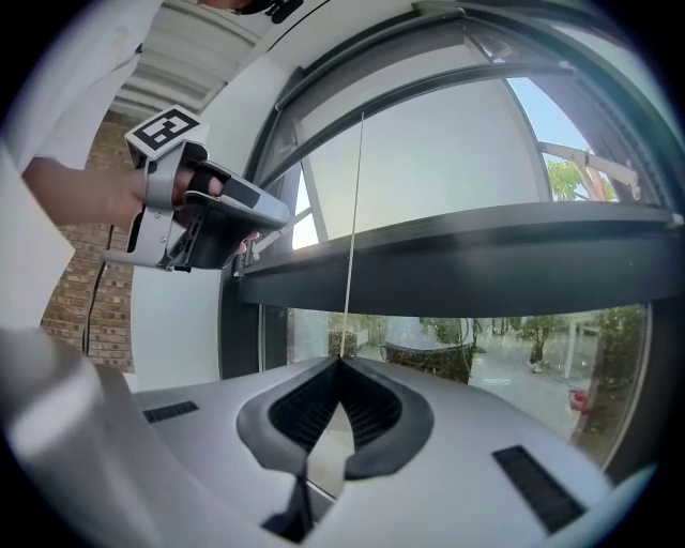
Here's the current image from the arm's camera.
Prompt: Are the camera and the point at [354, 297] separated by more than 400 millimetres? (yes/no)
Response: No

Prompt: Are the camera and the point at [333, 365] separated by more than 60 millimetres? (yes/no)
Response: Yes

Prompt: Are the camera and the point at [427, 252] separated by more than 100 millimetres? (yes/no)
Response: Yes

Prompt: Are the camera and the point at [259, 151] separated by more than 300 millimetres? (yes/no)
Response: Yes

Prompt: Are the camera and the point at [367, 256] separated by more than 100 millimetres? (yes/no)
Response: Yes

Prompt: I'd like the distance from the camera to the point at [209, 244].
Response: 14.2 centimetres.

